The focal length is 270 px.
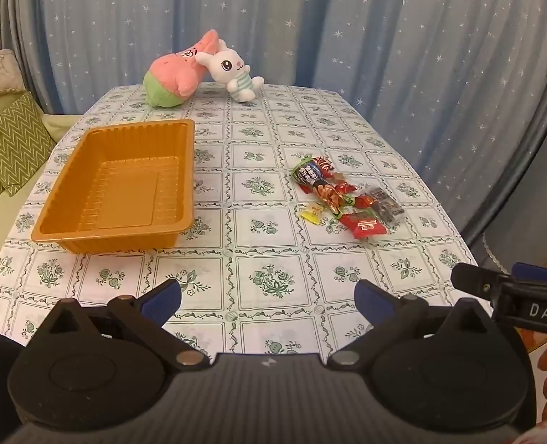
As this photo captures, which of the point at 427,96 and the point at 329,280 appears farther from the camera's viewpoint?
the point at 427,96

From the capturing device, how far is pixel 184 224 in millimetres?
270

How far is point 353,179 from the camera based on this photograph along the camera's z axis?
488mm

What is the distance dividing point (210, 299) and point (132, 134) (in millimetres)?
333

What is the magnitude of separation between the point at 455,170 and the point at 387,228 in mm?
1014

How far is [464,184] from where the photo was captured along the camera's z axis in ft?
3.526

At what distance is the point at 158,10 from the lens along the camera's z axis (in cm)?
68.1

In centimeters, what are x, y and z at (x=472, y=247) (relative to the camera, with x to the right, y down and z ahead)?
(106.1, 14.2, 112.4)

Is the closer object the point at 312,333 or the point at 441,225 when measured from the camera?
the point at 312,333

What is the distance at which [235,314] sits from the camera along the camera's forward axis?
0.281m

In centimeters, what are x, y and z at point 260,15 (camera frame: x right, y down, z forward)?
(-4.1, -70.8, 71.2)

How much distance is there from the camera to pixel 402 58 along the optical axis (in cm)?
75.1

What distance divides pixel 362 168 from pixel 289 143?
159 millimetres

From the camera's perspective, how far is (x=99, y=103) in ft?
1.979

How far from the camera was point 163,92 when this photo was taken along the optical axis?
0.542 m

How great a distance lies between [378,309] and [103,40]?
126.9 centimetres

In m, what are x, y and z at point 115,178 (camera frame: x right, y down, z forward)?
(-0.275, -0.076, 0.401)

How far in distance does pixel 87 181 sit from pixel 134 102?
1.206ft

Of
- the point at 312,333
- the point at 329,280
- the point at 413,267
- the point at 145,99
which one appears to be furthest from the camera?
the point at 145,99

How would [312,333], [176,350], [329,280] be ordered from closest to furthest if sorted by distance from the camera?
[176,350] < [312,333] < [329,280]

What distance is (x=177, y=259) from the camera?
0.317m

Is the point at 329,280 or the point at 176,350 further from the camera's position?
the point at 329,280

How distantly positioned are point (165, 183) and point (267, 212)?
0.574 feet
